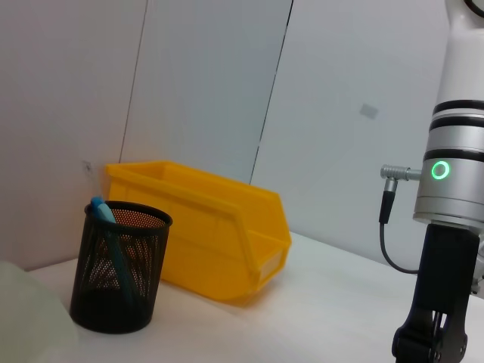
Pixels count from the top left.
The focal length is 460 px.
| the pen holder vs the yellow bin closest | The pen holder |
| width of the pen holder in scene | 3.0 inches |
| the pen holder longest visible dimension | 5.1 inches |
